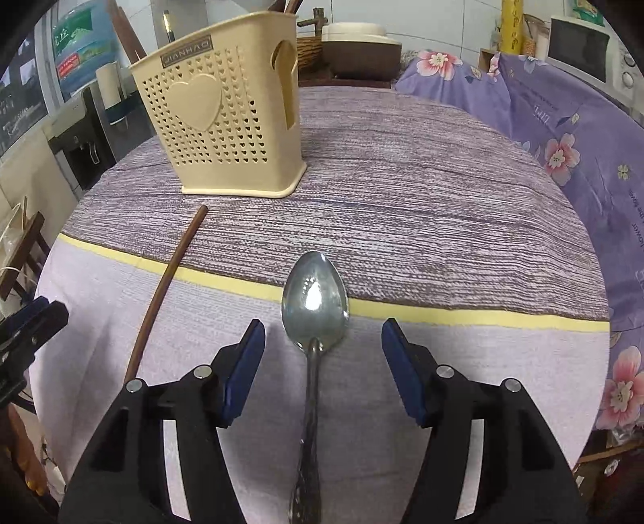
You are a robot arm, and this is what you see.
lens-to-pixel column 464, row 238 distance (centimetres): 16.7
distance camera to the metal spoon at pixel column 316, row 298 (centimetres): 12.6
farther from viewpoint pixel column 325, row 104 vs pixel column 131, row 209: pixel column 325, row 104
depth at the table at pixel column 402, row 209 (centimetres): 19.2
pixel column 454, row 238 camera depth (centimetres): 16.8
pixel column 506, row 223 depth from viewpoint (centimetres): 17.2
pixel column 180, row 206 camera range (centimetres): 21.8
